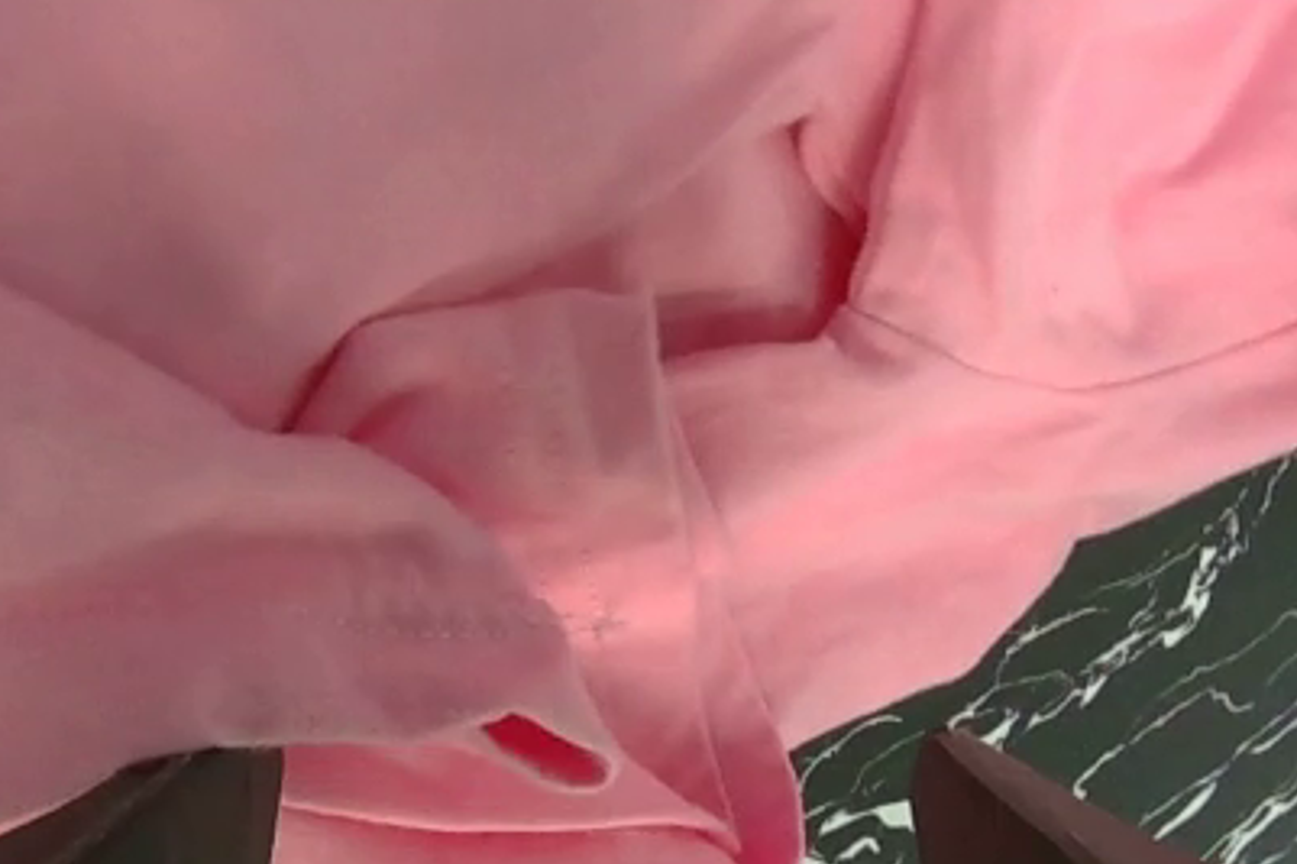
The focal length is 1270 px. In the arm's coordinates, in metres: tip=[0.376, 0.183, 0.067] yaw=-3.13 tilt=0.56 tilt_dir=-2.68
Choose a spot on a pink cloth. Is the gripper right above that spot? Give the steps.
Pink cloth: pixel (496, 305)
Spot straight below the gripper: (521, 666)
Gap right in the picture ~ 0.008 m
Gap up in the picture ~ 0.040 m
Picture right, in the arm's axes = (cos(yaw), sin(yaw)) = (cos(-3.13), sin(-3.13)) = (-1.000, -0.012)
Picture up, in the arm's axes = (-sin(yaw), cos(yaw)) = (0.012, -1.000)
Move = gap right * picture right + gap up * picture up = 0.008 * (-1.000, -0.012) + 0.040 * (0.012, -1.000) = (-0.008, -0.040) m
New position = tip + move = (0.376, 0.183) + (-0.008, -0.040) = (0.368, 0.143) m
Length of the move = sqrt((-0.008)**2 + (-0.040)**2) = 0.041 m
Lined up (within 0.02 m)? 0.041 >= 0.02, so no
